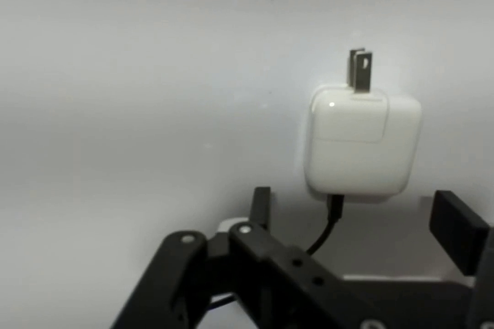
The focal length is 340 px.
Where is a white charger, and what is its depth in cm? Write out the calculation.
Pixel: (361, 151)
Opposite edges: (356, 197), (371, 54)
Size in pixels = √((371 - 356)² + (197 - 54)²) = 144 px
Real size ≈ 6.1 cm
Depth = focal length × real size / size in pixels = 340 × 6.1 / 144 = 14.4 cm
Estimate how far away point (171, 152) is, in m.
0.169
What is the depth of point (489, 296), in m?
0.079
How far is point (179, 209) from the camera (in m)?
0.184
